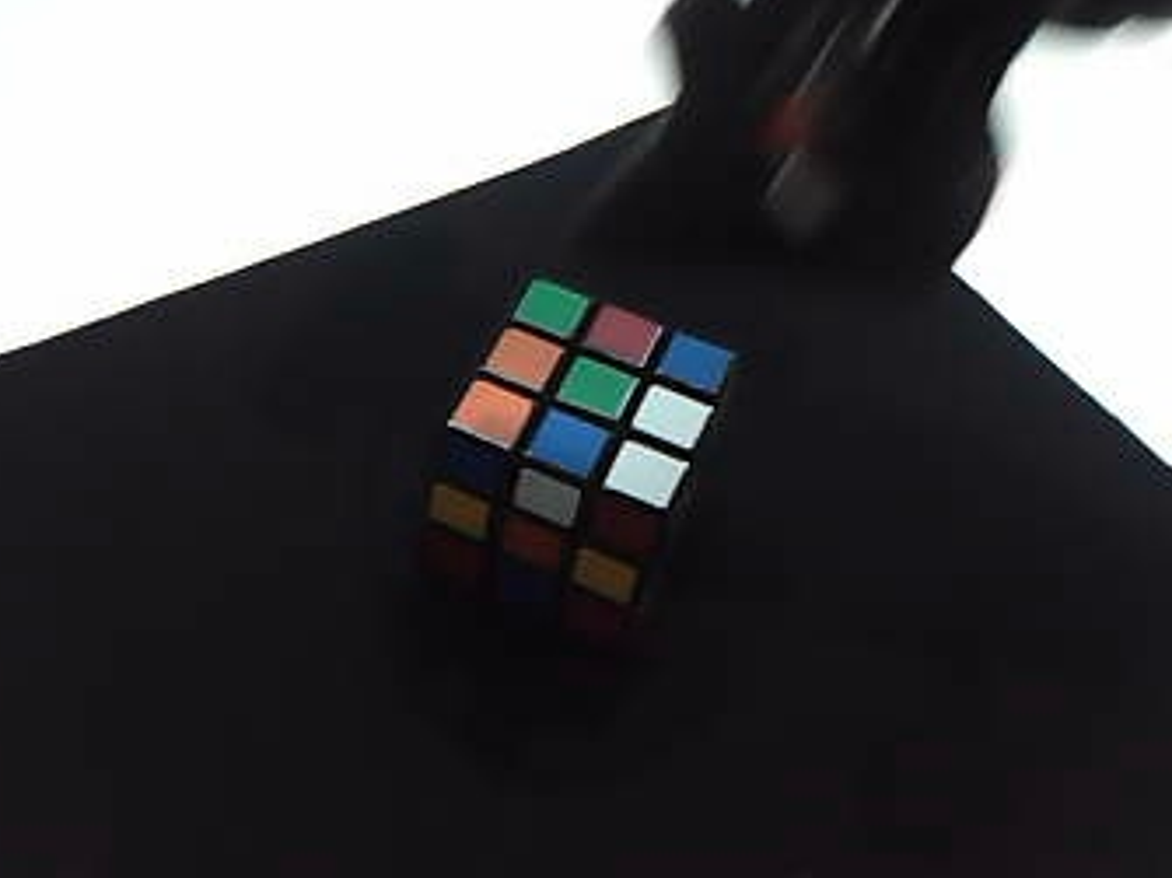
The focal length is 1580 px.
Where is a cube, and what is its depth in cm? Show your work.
Location: (579, 425)
Edge pixels: (508, 627), (622, 304)
Size in pixels = √((622 - 508)² + (627 - 304)²) = 343 px
True size ≈ 8.7 cm
Depth = focal length × true size / size in pixels = 1580 × 8.7 / 343 = 40.1 cm
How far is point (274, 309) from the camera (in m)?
0.46
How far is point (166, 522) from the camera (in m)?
0.40
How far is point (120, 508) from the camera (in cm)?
40.3
